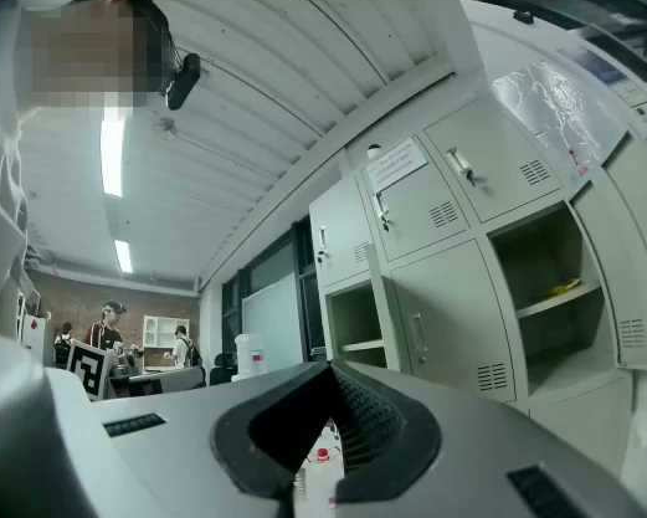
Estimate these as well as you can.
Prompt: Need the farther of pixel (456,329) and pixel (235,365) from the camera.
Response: Pixel (235,365).

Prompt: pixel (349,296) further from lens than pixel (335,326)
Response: Yes.

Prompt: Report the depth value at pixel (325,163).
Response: 1.65 m.

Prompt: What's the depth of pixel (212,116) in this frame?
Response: 1.22 m.

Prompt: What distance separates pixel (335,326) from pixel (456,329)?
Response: 0.44 m.

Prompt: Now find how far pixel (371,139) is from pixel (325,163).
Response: 0.47 m.

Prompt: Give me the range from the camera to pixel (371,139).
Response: 1.35 m.

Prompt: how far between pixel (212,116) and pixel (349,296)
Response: 1.74 m.

